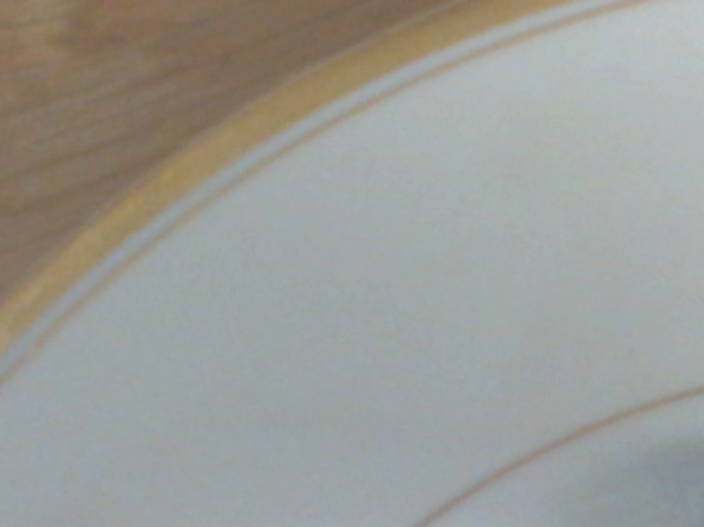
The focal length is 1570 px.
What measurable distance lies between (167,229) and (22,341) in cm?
1.7

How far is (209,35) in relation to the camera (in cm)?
17.4

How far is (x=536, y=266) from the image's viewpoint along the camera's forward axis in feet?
0.474

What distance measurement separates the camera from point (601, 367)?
146 millimetres

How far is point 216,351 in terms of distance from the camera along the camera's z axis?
0.478ft

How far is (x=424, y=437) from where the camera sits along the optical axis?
0.484ft

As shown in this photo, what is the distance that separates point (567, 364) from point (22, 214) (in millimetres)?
66

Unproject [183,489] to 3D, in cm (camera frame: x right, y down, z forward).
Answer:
(-1.5, 2.1, 14.6)

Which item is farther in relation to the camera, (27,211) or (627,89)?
(27,211)

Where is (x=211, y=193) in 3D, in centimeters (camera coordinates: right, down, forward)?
(-1.3, -0.7, 14.7)

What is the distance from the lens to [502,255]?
0.145 meters

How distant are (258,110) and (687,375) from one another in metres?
0.047

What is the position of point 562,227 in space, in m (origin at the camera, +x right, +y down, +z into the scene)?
(0.019, -0.003, 0.143)

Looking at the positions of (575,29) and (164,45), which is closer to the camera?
(575,29)

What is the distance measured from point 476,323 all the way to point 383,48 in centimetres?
2.7

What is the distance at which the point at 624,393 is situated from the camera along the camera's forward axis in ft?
0.479

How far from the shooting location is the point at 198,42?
0.572 feet

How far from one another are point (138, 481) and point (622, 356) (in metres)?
0.046

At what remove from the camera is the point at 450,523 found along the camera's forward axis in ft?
0.488

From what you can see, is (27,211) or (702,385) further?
(27,211)
